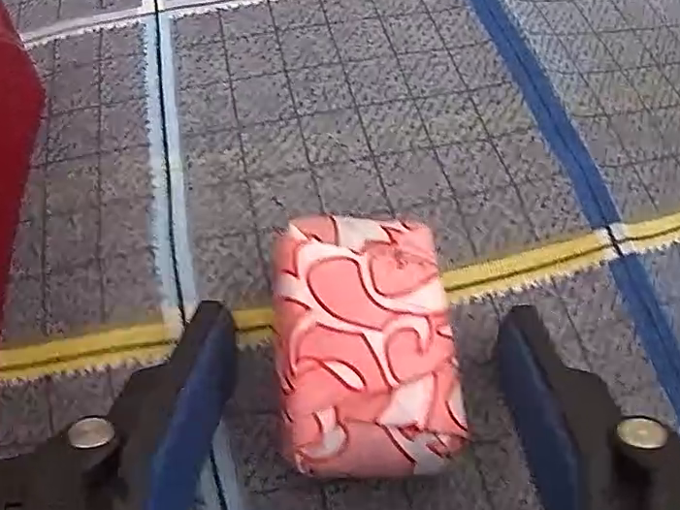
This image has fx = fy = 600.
The estimated width of the pink patterned snack pack is 3.2 centimetres.
